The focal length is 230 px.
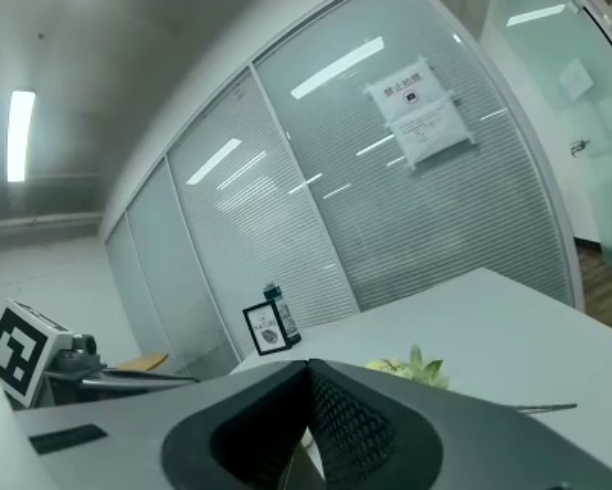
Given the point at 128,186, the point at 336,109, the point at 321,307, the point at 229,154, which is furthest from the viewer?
the point at 128,186

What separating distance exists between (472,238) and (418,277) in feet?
1.03

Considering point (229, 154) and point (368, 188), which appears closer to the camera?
point (368, 188)

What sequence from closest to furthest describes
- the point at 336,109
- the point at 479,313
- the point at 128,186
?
the point at 479,313
the point at 336,109
the point at 128,186

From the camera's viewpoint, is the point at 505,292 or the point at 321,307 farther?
the point at 321,307

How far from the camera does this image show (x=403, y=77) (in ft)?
3.11

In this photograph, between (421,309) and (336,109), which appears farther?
(336,109)

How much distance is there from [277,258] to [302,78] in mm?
1111

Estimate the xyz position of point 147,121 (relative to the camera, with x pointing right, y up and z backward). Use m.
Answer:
(-1.649, 1.283, -1.957)

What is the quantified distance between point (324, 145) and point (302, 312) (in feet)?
3.23

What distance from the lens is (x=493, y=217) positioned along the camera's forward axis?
872 millimetres

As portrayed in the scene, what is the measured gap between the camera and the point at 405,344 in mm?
523

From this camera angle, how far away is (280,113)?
1292 millimetres

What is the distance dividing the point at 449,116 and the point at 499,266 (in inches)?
29.03

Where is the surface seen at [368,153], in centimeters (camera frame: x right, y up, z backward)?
(31.5, 46.4, -109.7)

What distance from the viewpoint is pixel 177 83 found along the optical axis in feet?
5.57

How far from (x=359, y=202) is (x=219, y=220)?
103.1cm

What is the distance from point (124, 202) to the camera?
2368mm

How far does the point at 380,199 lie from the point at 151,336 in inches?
118.85

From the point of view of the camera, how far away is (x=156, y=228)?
6.773 feet

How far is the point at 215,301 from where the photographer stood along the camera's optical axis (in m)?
1.76

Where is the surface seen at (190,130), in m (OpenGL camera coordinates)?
(-0.968, 0.954, -1.696)

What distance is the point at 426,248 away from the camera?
1.03 metres
